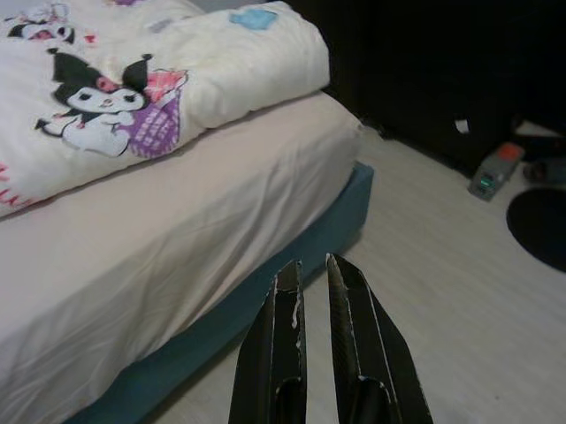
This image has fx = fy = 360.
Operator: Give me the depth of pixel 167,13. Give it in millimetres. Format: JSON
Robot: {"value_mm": 842}
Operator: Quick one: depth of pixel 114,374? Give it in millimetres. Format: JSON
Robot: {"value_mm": 531}
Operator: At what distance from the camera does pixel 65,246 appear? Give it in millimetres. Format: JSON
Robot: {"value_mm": 482}
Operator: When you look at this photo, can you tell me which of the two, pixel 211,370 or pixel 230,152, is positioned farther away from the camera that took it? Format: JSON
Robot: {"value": "pixel 211,370"}
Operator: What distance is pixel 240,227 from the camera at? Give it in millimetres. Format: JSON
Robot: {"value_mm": 581}
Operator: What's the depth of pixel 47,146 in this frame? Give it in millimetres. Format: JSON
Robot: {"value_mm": 504}
